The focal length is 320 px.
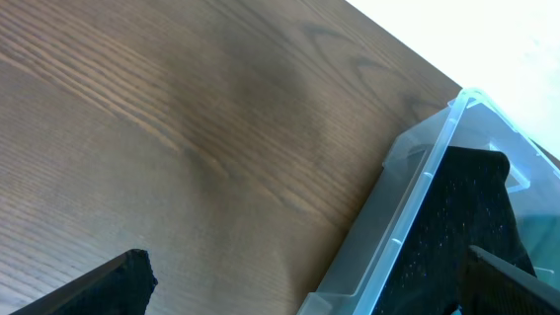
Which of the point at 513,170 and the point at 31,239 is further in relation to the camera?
the point at 513,170

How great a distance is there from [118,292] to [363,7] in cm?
55.2

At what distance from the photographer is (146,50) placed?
38.1cm

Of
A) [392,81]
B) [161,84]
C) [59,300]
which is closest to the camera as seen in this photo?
[59,300]

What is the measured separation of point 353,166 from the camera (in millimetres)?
448

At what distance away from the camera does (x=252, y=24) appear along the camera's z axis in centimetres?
44.2

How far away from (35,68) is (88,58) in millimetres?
49

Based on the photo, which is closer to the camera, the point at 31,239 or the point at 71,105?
the point at 31,239

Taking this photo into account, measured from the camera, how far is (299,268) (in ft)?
1.274

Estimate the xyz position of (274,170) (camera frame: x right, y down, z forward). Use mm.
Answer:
(-7, 16, 405)

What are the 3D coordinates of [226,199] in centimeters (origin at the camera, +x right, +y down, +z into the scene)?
(-6.1, 4.9, 37.6)

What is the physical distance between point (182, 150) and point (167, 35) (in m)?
0.147

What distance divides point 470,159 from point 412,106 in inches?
7.55

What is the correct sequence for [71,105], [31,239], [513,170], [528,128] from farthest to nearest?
[528,128], [513,170], [71,105], [31,239]

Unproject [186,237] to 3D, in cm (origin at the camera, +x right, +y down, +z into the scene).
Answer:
(-10.0, 8.6, 35.1)

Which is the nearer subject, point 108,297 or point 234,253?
point 108,297

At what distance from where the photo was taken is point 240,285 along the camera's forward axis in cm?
36.0

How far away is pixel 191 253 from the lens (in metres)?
0.350

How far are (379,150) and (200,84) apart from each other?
0.269 metres

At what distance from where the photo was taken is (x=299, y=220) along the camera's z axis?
1.319 ft

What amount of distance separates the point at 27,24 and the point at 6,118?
10.5 centimetres

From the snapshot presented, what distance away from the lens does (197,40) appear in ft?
1.338

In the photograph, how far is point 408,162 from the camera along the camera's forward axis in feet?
1.258
